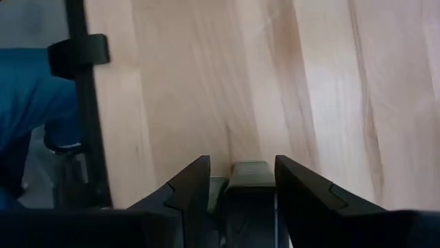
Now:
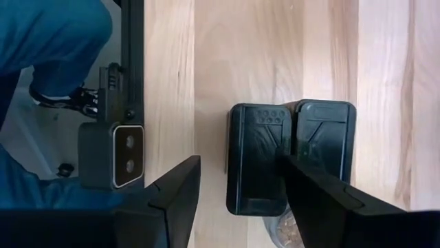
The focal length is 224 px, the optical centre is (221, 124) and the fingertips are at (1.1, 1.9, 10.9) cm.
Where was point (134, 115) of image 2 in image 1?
[101, 195]
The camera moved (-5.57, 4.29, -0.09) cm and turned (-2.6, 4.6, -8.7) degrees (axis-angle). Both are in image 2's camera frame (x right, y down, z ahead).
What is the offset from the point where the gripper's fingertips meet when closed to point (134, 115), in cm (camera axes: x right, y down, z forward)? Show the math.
Match in image 1: (101, 195)
Lens distortion: small
With the camera's turn undone = (101, 195) rotated by (2.6, -4.6, 8.7) degrees = (69, 166)
Parallax in x = 69 − 134 = -65 px
Pixels from centre = 69 − 221 = -152 px
Depth = (focal length × move right − pixels from centre × move ahead) ÷ parallax = (224 × (-5.57) − (-152) × (-0.09)) ÷ (-65) = (-1247.68 − 13.68) ÷ (-65) = -1261.36 ÷ (-65) = 19.4 cm
Right of the camera = (x − centre x) × depth ÷ focal length = (134 − 221) × 19.4 ÷ 224 = -7.5 cm
Down from the camera = (y − centre y) × depth ÷ focal length = (115 − 124) × 19.4 ÷ 224 = -0.8 cm
From the fingertips = (right, down, depth) − fingertips = (-7.5, -0.8, 19.4) − (1.1, 1.9, 10.9) = (-8.6, -2.7, 8.5) cm
Would the fingertips close on that exact spot? no
